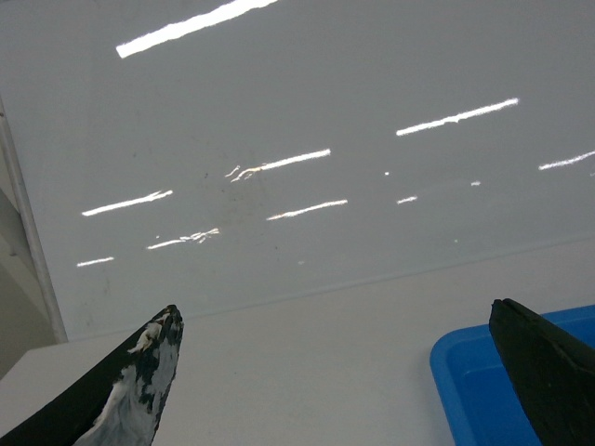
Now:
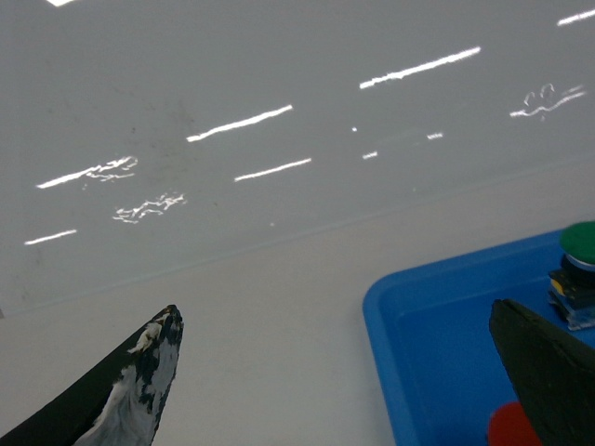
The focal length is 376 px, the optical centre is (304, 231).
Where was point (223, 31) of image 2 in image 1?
[296, 90]
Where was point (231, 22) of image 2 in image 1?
[304, 83]
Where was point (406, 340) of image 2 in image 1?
[475, 399]
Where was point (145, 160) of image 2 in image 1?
[214, 203]
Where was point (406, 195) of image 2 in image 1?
[465, 248]
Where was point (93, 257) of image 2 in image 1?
[156, 291]
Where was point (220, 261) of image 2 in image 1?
[278, 303]
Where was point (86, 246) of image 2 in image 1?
[152, 280]
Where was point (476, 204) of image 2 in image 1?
[538, 262]
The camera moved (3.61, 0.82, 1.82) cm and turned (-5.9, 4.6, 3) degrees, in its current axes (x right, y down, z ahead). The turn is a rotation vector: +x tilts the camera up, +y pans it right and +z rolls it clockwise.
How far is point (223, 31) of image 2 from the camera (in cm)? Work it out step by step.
In image 1: (296, 90)
Lens distortion: small
Corrected for the turn = (296, 90) rotated by (5.9, -4.6, -3) degrees = (256, 44)
Parallax in x = 256 - 223 = 33 px
Pixels from centre = 256 - 304 = -48 px
Depth = (focal length * move right - pixels from centre * move ahead) / parallax = (376 * 3.61 - (-48) * 1.82) / 33 = (1357.36 - (-87.36)) / 33 = 1444.72 / 33 = 43.8 cm
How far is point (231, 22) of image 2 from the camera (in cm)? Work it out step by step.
In image 1: (304, 83)
Lens distortion: small
Corrected for the turn = (304, 83) rotated by (5.9, -4.6, -3) degrees = (264, 37)
Parallax in x = 264 - 231 = 33 px
Pixels from centre = 264 - 304 = -40 px
Depth = (focal length * move right - pixels from centre * move ahead) / parallax = (376 * 3.61 - (-40) * 1.82) / 33 = (1357.36 - (-72.8)) / 33 = 1430.16 / 33 = 43.3 cm
